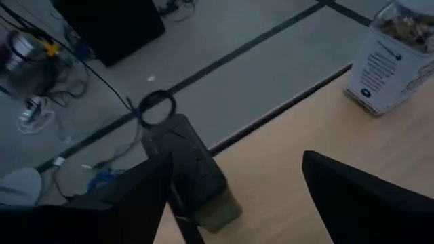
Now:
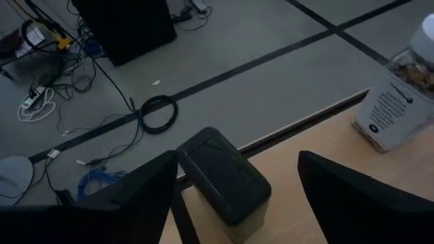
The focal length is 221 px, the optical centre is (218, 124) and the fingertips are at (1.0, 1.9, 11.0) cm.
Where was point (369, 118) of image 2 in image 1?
[361, 82]
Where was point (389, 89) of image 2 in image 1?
[377, 48]
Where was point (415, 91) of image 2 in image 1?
[403, 46]
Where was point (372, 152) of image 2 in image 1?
[367, 118]
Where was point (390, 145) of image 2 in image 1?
[384, 107]
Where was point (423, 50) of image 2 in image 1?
[407, 1]
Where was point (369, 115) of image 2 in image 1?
[360, 79]
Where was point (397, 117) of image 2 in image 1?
[387, 77]
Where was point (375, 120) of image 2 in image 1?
[366, 84]
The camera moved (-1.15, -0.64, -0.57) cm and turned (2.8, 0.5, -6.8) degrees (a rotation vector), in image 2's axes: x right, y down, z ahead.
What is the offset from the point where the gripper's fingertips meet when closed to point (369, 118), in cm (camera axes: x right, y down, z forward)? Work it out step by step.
Same point in image 1: (361, 82)
Lens distortion: small
With the camera's turn undone = (361, 82) rotated by (-2.8, -0.5, 6.8) degrees = (361, 110)
Disparity in x = 361 − 369 = -8 px, too small to triangulate
Depth ≈ 19.2 cm
Right of the camera ≈ 13.4 cm
Down from the camera ≈ -0.5 cm
Offset = (right, down, depth) − fingertips = (13.4, -0.5, 19.2) − (1.0, 1.9, 11.0) = (12.4, -2.4, 8.2) cm
Between the fingers? no
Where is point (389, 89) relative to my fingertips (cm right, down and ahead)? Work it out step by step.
Same point in image 1: (377, 48)
Lens distortion: small
With the camera's turn undone = (377, 48) rotated by (-2.8, -0.5, 6.8) degrees = (379, 79)
Disparity in x = 379 − 389 = -10 px
Pixels from centre = 379 − 218 = 161 px
Depth = (focal length × move right − pixels from centre × move ahead) ÷ disparity = (221 × (-1.15) − 161 × (-0.57)) ÷ (-10) = (-254.15 − (-91.77)) ÷ (-10) = -162.38 ÷ (-10) = 16.2 cm
Right of the camera ≈ 12.8 cm
Down from the camera ≈ -2.6 cm
Offset = (right, down, depth) − fingertips = (12.8, -2.6, 16.2) − (1.0, 1.9, 11.0) = (11.8, -4.5, 5.2) cm
Between the fingers? no
